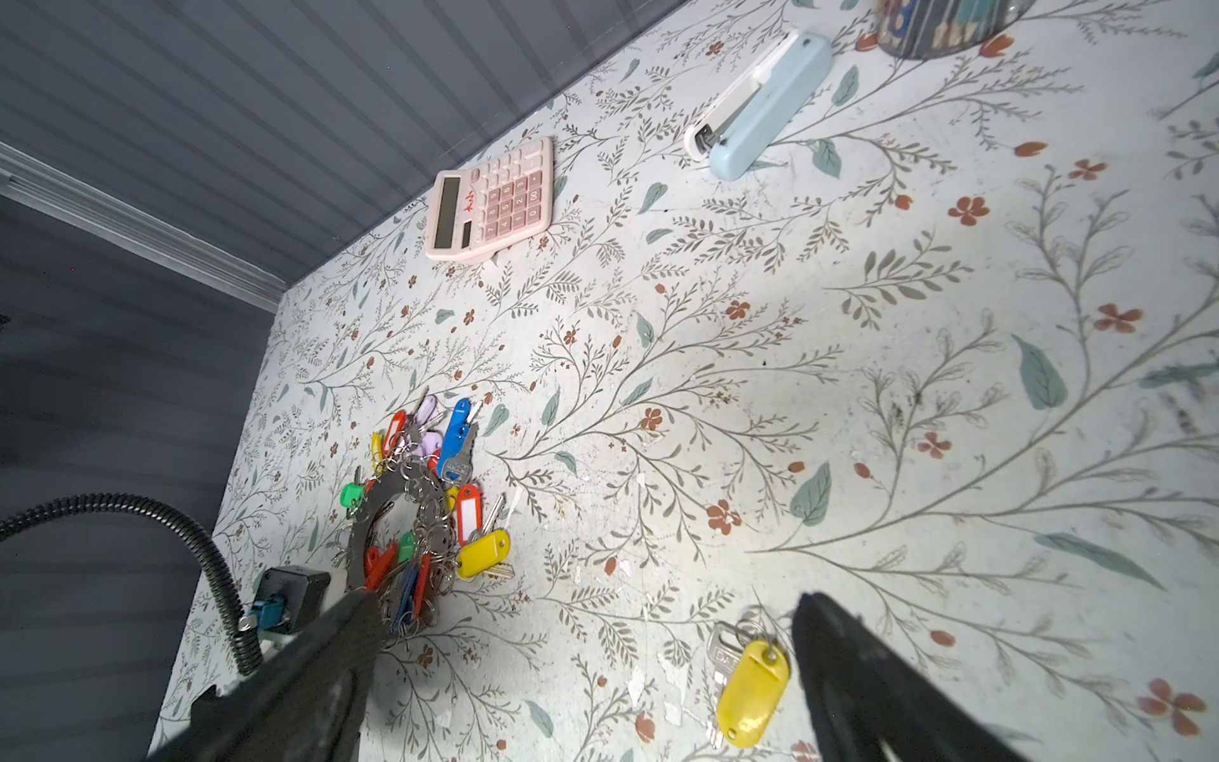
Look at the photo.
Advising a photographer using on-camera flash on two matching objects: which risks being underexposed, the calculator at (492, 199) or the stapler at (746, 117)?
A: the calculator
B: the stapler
A: the calculator
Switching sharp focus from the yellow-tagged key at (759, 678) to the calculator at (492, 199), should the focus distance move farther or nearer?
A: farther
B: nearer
A: farther
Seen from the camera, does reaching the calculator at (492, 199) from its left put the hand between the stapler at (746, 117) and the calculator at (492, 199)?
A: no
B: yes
A: no
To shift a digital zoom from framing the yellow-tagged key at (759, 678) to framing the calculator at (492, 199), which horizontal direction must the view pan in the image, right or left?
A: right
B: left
B: left
